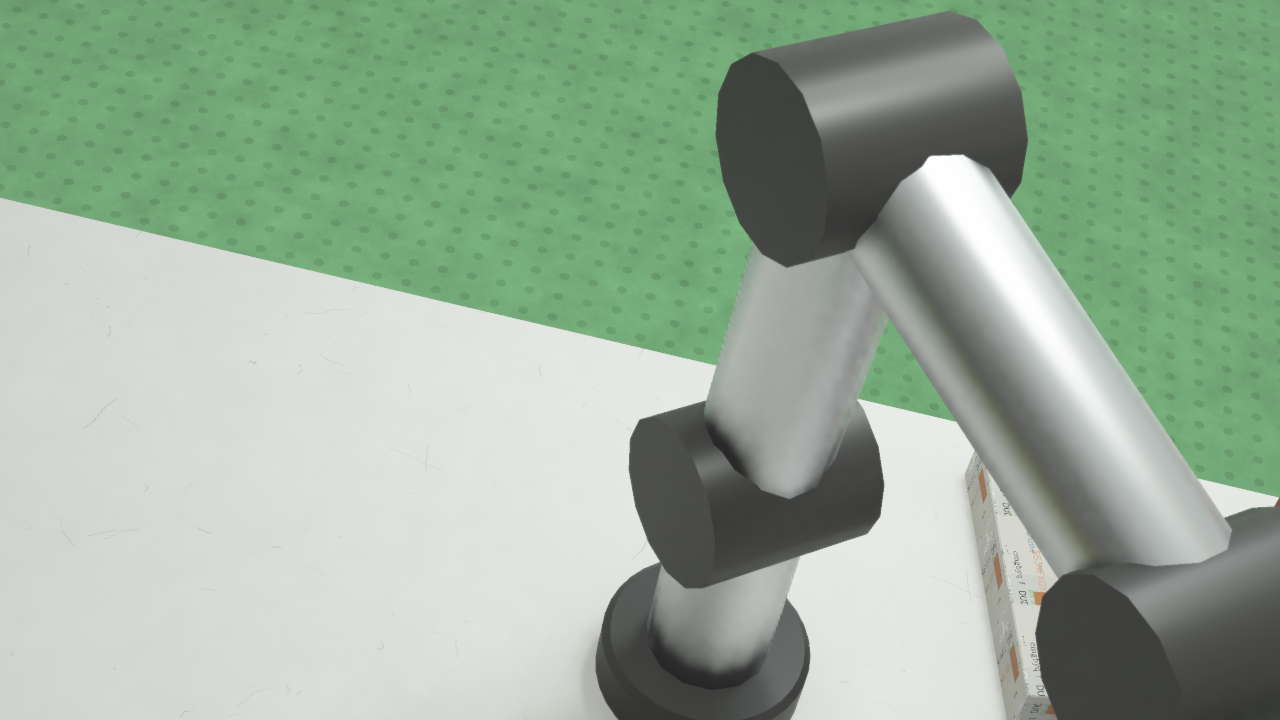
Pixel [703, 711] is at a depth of 1.076 m.
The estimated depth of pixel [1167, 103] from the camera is 2.866 m.
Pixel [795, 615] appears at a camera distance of 1.127 m.
